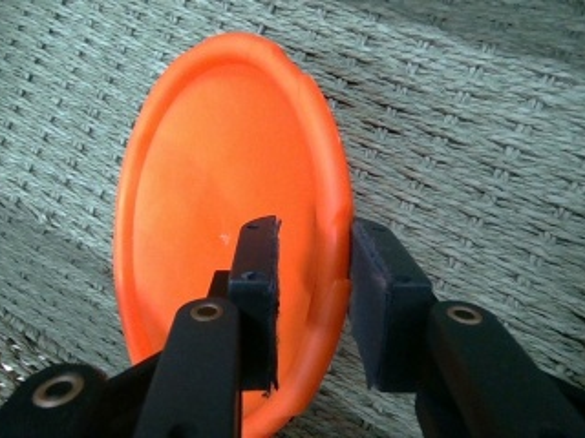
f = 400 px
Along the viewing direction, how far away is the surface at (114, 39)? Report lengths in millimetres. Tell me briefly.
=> Roughly 216 mm from the viewpoint.
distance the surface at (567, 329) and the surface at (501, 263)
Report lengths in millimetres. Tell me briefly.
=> About 33 mm.
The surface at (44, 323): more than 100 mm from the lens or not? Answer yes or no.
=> yes
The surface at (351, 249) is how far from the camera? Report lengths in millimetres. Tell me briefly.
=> It's 97 mm away.
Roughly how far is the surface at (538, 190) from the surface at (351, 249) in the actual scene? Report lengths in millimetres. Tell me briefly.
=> Around 107 mm, point to point.
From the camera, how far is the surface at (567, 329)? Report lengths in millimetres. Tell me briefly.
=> Looks like 156 mm.
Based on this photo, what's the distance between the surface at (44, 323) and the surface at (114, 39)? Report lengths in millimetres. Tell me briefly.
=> It comes to 163 mm.
